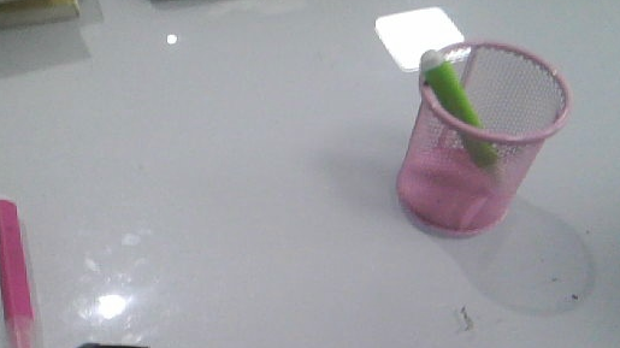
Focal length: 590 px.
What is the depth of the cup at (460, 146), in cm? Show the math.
Actual span ≈ 12.3 cm
Edges: (415, 217), (523, 51)
Apparent span = √((523 - 415)² + (217 - 51)²) = 198 px
Depth = focal length × actual span / apparent span = 590 × 12.3 / 198 = 36.7 cm
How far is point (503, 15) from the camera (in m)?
0.553
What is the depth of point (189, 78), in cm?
48.2
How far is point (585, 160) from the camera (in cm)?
45.1
